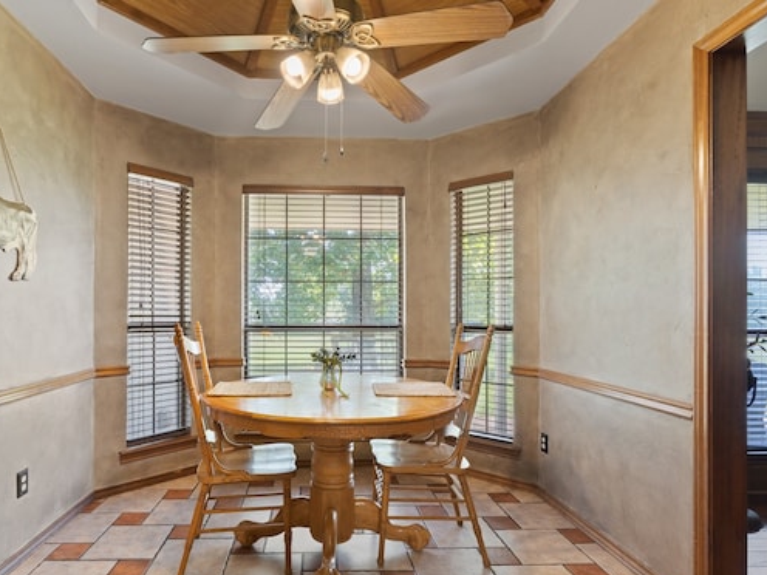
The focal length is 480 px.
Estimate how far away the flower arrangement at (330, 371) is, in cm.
232.6
